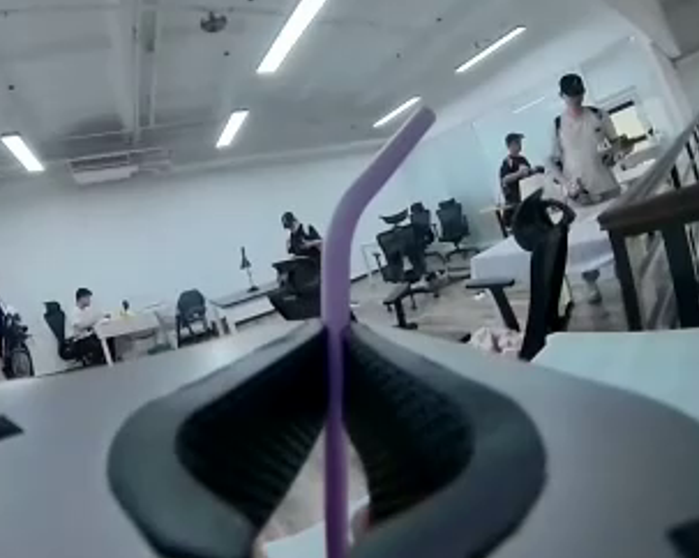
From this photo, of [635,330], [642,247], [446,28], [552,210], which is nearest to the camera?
[635,330]

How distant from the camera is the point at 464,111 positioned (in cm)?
522.3

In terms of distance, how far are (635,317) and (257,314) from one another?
560.7 centimetres

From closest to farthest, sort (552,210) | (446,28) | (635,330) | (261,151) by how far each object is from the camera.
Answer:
(635,330), (552,210), (446,28), (261,151)

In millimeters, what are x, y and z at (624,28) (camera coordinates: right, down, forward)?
(3975, -3134, 3243)

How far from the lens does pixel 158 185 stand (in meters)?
4.813

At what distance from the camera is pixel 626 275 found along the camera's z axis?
793mm

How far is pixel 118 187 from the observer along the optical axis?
457.0 cm

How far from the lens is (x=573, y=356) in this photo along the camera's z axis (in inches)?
29.48

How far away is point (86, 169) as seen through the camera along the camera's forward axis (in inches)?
161.27

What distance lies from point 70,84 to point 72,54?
1.837ft

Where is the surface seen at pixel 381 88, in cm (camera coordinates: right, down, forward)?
(61.7, -343.2, 567.7)

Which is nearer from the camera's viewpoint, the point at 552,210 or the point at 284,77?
the point at 552,210

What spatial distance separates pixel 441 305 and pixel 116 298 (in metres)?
4.517

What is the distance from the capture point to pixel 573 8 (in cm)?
346.1

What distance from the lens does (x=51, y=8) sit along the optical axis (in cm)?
160.4

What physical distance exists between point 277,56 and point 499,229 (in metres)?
4.469

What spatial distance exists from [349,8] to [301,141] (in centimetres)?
265.7

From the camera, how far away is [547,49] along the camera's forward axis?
4027 millimetres

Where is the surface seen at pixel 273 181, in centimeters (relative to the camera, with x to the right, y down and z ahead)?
(-129.5, -159.9, 561.4)

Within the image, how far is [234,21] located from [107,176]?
3.059 metres

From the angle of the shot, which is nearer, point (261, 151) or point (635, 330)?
point (635, 330)

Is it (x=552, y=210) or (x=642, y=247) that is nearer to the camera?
(x=552, y=210)
